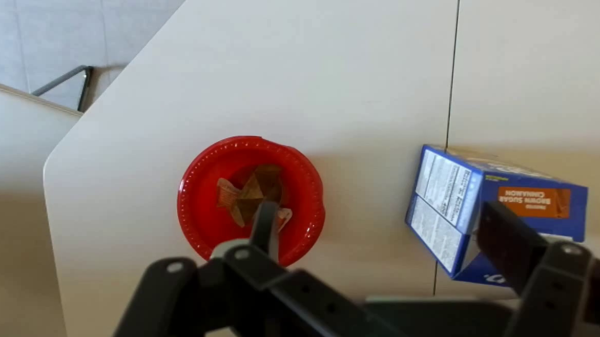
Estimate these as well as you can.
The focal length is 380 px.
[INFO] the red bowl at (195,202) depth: 40.1 cm
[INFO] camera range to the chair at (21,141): 70.5 cm
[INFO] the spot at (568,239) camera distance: 29.3 cm
